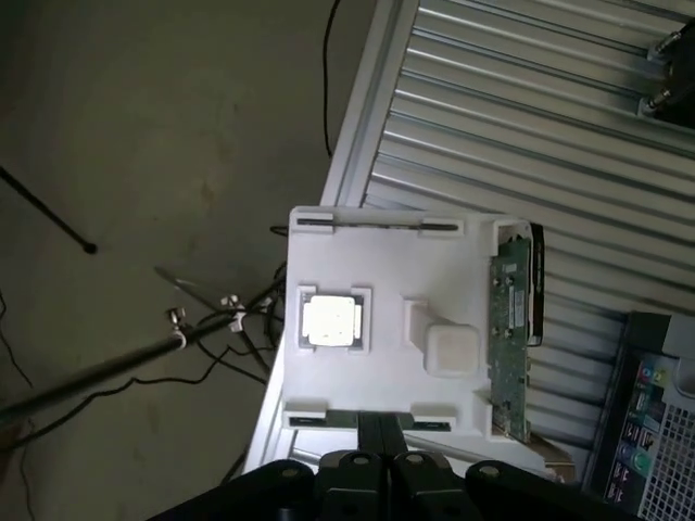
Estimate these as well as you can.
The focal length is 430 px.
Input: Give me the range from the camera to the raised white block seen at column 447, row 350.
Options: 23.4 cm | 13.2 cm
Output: 23.4 cm
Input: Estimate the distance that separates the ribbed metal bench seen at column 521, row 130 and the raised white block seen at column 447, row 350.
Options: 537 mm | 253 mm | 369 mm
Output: 253 mm
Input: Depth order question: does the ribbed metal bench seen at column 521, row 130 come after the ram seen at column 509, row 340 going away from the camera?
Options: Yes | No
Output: Yes
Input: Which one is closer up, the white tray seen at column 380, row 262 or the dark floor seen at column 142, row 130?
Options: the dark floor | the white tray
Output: the white tray
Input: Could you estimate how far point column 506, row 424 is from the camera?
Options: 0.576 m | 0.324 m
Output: 0.324 m
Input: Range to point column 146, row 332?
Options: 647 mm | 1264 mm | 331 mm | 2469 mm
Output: 1264 mm
